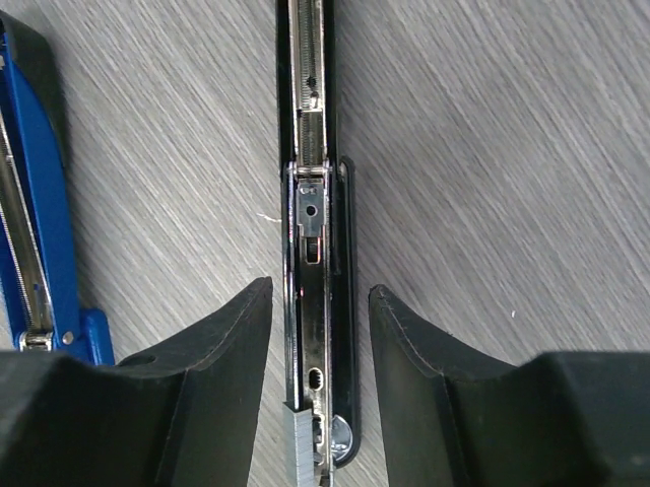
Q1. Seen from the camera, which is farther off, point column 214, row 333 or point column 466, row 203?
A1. Point column 466, row 203.

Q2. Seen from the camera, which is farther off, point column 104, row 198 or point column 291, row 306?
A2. Point column 104, row 198.

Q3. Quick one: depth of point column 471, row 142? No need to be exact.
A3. 17 centimetres.

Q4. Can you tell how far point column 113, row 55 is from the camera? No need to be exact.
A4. 18 centimetres.

